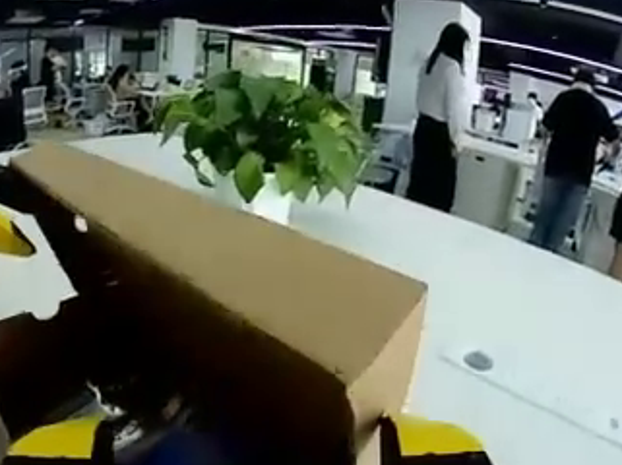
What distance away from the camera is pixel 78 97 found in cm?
511.5

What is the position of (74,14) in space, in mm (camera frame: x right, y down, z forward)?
(-3658, -3629, 5122)

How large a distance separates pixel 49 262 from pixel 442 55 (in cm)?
257.6

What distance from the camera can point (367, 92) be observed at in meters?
5.681

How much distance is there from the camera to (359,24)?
5593 mm

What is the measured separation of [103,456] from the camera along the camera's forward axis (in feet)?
0.249

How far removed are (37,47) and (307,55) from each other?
4.316 metres

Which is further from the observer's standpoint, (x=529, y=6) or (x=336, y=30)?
(x=336, y=30)

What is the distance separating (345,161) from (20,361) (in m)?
0.559

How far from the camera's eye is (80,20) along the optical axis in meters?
5.217

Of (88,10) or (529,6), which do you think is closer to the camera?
(529,6)

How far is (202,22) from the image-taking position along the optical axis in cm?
597.3

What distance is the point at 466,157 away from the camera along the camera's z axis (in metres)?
2.897

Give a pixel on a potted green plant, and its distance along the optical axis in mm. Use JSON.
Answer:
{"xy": [262, 134], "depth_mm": 630}

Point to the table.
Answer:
(591, 444)

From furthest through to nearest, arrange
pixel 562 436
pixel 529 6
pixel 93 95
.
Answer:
pixel 93 95 → pixel 529 6 → pixel 562 436

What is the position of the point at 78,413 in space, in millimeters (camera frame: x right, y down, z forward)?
(-163, 132, 238)

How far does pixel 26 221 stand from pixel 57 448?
31.47 inches

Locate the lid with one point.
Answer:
(223,270)

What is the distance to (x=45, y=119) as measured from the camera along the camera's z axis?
458.5 cm
